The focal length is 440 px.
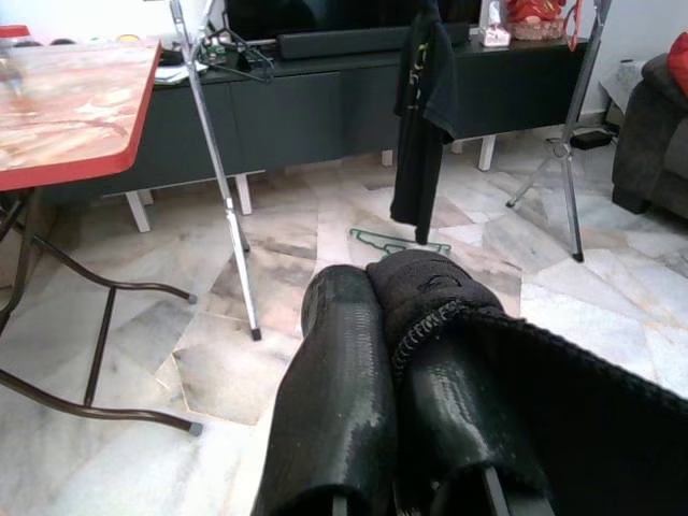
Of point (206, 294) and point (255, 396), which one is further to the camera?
point (206, 294)

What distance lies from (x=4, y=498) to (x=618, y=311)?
1.516 m

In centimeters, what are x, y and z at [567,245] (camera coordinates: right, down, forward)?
(75.3, -3.6, 149.3)

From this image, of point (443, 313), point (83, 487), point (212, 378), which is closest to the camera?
point (443, 313)

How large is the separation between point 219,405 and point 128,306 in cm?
49.5

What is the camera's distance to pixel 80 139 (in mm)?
467

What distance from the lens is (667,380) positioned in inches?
40.62

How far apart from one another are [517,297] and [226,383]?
84.8 centimetres

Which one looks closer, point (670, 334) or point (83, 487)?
point (83, 487)

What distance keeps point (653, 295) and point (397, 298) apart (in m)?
1.501

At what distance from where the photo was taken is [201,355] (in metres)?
1.129

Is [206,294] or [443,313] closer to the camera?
[443,313]

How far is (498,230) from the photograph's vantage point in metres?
1.580

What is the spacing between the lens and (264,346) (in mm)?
1149

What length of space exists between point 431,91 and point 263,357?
31.55 inches

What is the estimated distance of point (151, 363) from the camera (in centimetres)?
110.8

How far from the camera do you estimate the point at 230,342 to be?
1166mm

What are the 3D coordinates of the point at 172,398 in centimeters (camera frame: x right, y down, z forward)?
(-41.5, 33.6, 102.1)

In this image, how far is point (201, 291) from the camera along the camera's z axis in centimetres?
134.2

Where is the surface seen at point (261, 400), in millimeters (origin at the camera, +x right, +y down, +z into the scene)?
(-203, 337, 1015)

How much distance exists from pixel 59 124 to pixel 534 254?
1360 millimetres

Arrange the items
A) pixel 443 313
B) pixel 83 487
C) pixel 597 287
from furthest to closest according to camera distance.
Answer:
pixel 597 287, pixel 83 487, pixel 443 313

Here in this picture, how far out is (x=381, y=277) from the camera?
85mm
